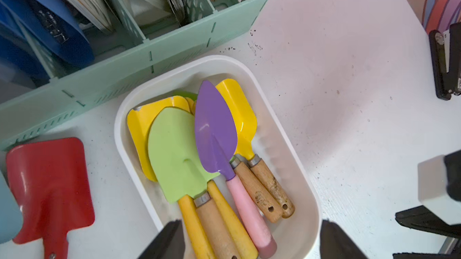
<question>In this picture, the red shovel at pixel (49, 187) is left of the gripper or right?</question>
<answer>left</answer>
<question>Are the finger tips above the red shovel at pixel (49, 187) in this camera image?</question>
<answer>no</answer>
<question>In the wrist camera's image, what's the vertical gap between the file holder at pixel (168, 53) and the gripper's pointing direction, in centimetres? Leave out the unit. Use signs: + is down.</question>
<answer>-1.7</answer>
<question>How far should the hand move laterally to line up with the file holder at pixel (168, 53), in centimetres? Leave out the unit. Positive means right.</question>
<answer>-9.5</answer>
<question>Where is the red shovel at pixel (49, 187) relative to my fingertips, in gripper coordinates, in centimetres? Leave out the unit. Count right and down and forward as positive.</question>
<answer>-20.6, 8.9, 11.3</answer>
